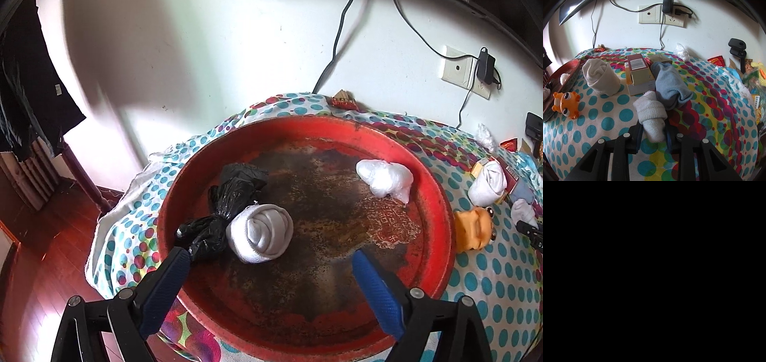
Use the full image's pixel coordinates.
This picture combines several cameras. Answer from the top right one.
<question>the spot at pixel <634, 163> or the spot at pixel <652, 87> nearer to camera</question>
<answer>spot at pixel <634, 163></answer>
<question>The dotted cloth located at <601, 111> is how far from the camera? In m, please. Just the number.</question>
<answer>0.135</answer>
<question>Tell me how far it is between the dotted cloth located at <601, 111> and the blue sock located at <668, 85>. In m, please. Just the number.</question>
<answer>0.124</answer>
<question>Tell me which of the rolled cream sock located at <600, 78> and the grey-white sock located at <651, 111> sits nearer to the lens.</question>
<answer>grey-white sock</answer>
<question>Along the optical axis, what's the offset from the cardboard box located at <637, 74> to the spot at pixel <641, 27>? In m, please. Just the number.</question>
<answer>0.133</answer>
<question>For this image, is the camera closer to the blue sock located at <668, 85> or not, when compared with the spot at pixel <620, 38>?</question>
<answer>yes</answer>
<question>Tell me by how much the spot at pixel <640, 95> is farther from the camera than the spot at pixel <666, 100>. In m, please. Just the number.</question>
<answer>0.051</answer>
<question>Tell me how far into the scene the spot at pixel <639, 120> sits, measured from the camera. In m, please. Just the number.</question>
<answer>0.094</answer>
